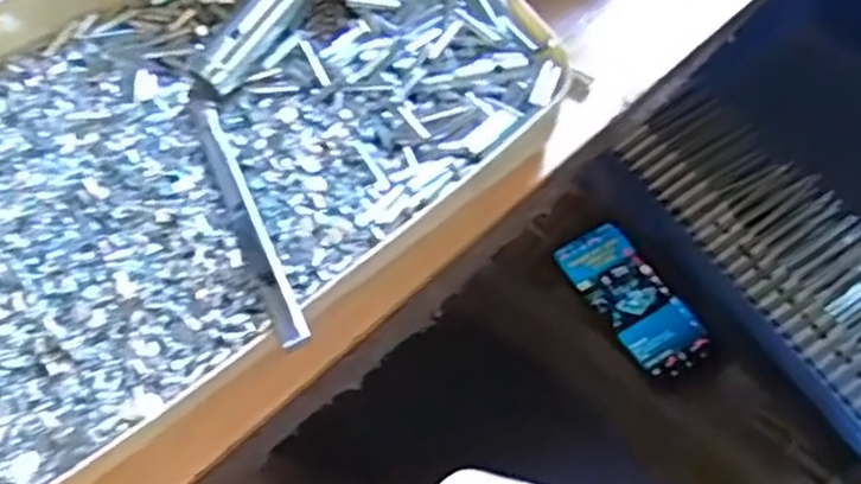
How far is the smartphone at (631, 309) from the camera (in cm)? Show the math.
Opposite edges: (579, 235), (688, 368)
Physical size across the view ~ 15.5 cm
Size in pixels = sqrt((688 - 579)**2 + (368 - 235)**2) = 172 px
Focal length ~ 780 px
Distance from the camera = focal length * physical size / size in pixels = 780 * 15.5 / 172 = 70.3 cm
